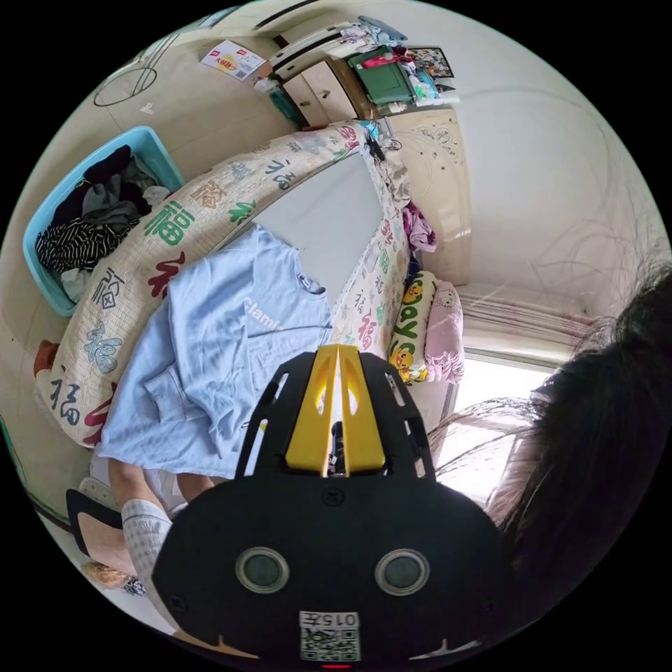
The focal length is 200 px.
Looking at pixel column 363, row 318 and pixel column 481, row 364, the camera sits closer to pixel column 363, row 318.
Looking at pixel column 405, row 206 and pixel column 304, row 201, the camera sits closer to pixel column 304, row 201.
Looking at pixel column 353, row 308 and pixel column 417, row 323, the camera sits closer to pixel column 353, row 308.
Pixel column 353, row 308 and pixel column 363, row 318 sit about 5 in from each other.
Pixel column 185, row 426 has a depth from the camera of 13 in.
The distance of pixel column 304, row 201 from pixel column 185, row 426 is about 28 in.
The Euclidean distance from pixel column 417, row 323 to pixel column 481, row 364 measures 45 in.
